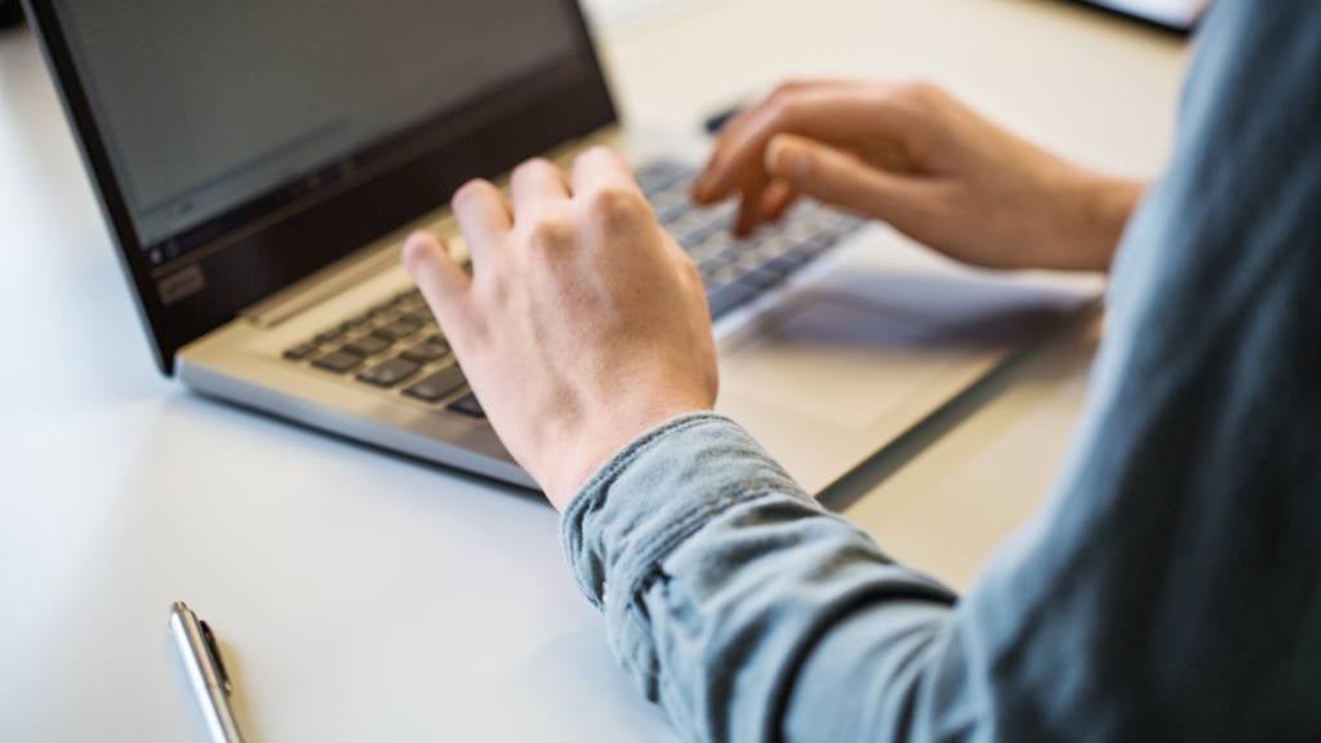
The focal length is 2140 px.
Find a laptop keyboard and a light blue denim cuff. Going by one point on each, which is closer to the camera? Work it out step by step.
Laptop keyboard: pixel (701, 231), depth ≈ 97.8 cm
Light blue denim cuff: pixel (661, 499), depth ≈ 69.6 cm
Compare the depths: 69.6 < 97.8
Answer: light blue denim cuff
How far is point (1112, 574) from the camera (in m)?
0.586
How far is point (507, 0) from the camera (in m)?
1.015
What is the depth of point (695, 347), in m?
0.772
